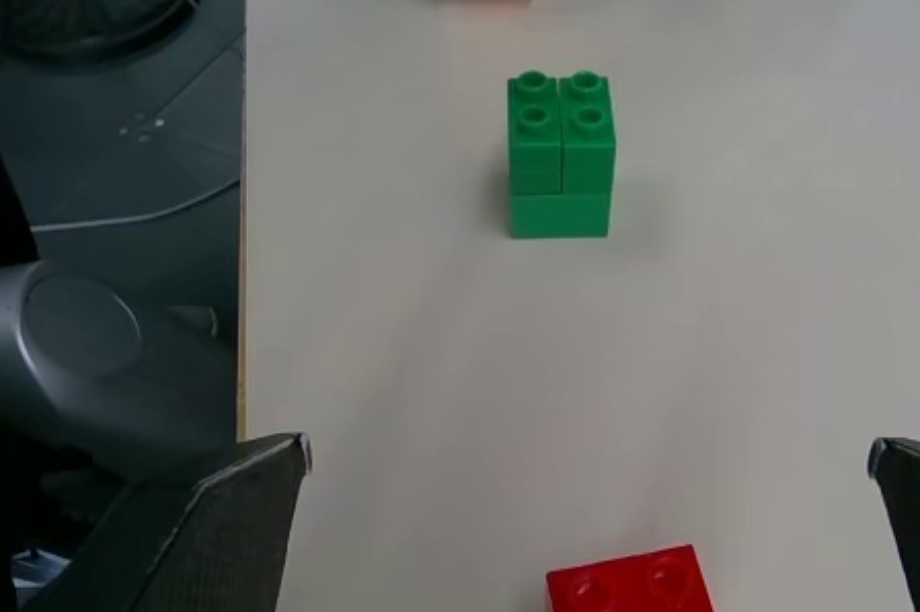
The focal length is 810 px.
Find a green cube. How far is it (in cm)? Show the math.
Position in the image: (586, 95)
Edges: (586, 70), (588, 191)
Span in pixels = √((588 - 586)² + (191 - 70)²) = 121 px
Actual span ≈ 3.4 cm
Distance = focal length · actual span / span in pixels = 810 · 3.4 / 121 = 22.8 cm
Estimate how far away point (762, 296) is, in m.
0.238
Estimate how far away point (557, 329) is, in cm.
23.3
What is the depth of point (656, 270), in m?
0.245
